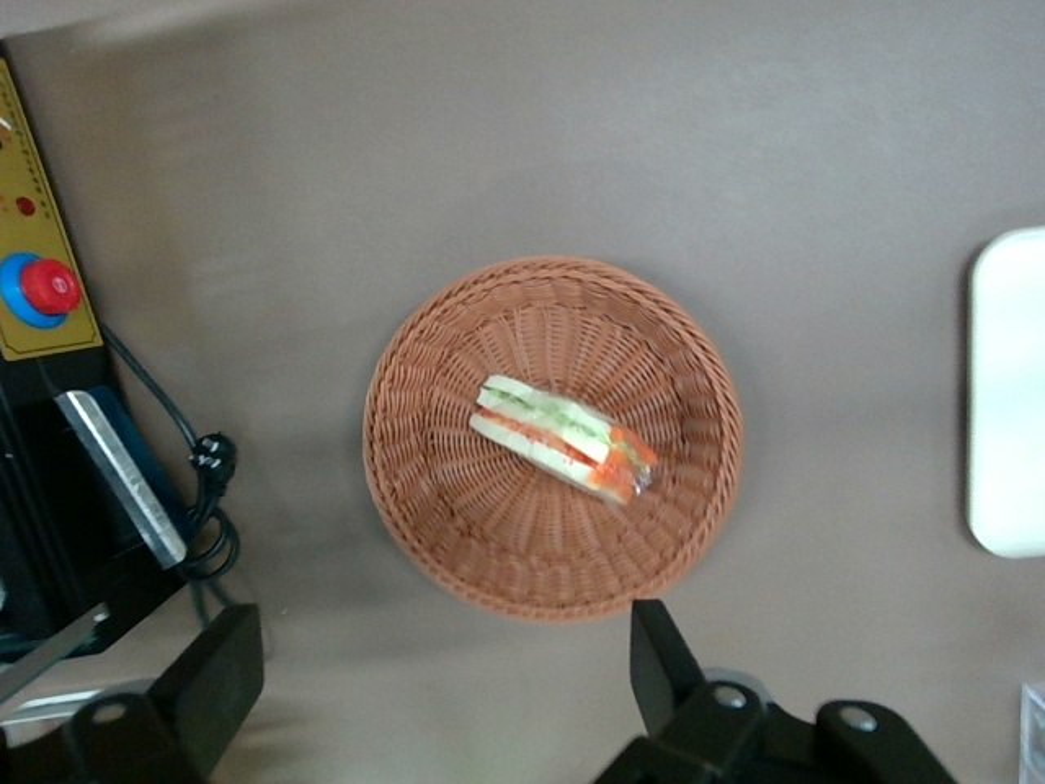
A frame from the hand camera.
Prompt: Is the basket located at x=425, y=490 narrow enough to fit between gripper fingers opened all the way to 60 cm? True or false?
Response: True

Prompt: How must the basket located at x=425, y=490 translate in the camera frame (left/right, up/down, forward/back) to arrive where the sandwich located at x=564, y=436 is?
Response: Right: 11.2 cm / up: 5.2 cm / back: 10.4 cm

